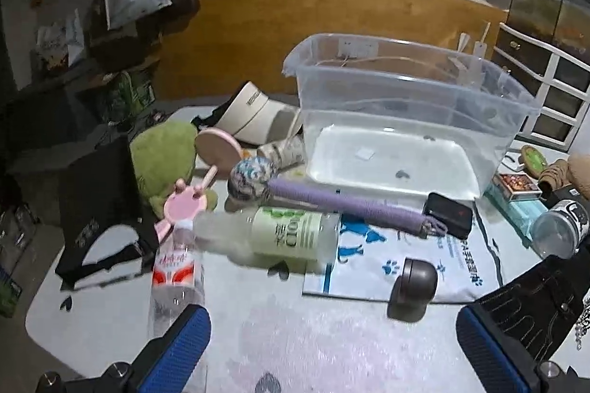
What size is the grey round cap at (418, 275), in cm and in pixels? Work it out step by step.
Actual span ≈ 4.9 cm
Edges: (415, 303), (421, 260)
Span in the image = √((421 − 415)² + (303 − 260)²) = 43 px
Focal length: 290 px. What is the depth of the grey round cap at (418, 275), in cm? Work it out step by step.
Distance = focal length × actual span / span in the image = 290 × 4.9 / 43 = 33.0 cm
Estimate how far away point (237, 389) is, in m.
0.262
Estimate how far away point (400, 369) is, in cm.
28.5
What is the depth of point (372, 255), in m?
0.384
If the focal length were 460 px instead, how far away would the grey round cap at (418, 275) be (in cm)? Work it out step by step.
Distance = focal length × actual span / span in the image = 460 × 4.9 / 43 = 52.4 cm
